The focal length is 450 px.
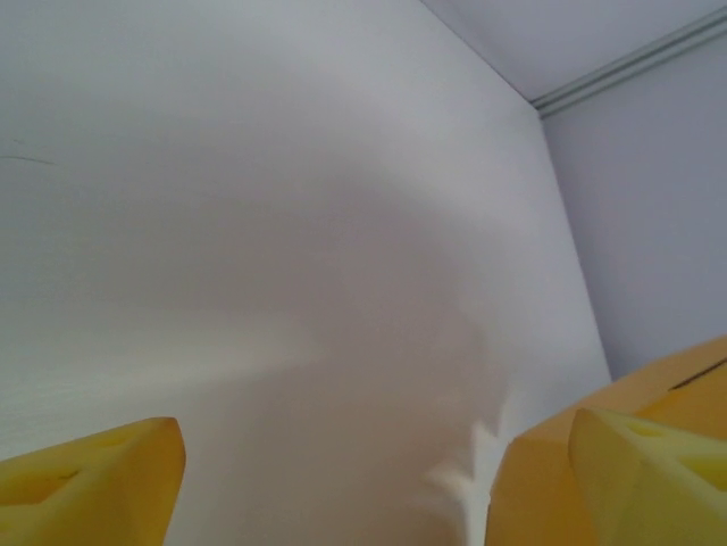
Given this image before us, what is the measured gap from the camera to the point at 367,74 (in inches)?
13.91

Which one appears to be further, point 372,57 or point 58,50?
point 372,57

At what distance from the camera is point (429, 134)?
0.418 meters

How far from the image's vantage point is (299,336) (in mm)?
225

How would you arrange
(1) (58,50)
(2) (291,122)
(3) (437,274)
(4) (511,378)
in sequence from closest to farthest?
1. (1) (58,50)
2. (2) (291,122)
3. (3) (437,274)
4. (4) (511,378)

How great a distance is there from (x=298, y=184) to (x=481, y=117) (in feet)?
1.233

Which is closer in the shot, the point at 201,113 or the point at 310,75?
the point at 201,113

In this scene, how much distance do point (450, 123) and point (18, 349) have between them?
1.398 feet

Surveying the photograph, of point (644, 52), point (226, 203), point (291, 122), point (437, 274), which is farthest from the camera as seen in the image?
point (644, 52)

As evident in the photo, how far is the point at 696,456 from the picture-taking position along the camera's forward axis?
69 mm

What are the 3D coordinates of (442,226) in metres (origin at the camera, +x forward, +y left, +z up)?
(0.387, -0.072, 0.040)

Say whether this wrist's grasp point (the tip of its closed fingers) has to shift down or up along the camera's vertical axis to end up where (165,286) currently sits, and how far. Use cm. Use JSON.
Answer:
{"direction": "up", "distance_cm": 2.9}

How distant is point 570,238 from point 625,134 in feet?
0.635

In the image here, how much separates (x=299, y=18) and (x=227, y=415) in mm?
258

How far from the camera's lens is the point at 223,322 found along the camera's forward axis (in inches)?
7.60

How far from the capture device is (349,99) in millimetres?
323

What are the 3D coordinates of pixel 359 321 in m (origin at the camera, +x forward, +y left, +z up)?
(0.265, 0.000, -0.029)

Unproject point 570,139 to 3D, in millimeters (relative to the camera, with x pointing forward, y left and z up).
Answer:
(803, -383, 242)

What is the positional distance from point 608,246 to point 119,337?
0.784m

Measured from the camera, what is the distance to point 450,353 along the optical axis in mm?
340

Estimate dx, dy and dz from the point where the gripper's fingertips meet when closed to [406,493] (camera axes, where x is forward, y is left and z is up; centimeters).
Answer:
(16.5, -2.5, -9.3)

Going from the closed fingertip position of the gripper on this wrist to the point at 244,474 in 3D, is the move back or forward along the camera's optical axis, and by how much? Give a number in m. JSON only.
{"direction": "forward", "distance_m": 0.089}

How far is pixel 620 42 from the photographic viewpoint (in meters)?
0.690

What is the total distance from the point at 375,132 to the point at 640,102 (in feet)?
2.083

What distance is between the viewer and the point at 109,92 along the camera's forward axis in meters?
0.180

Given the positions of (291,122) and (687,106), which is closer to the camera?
(291,122)

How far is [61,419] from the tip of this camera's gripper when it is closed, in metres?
0.107
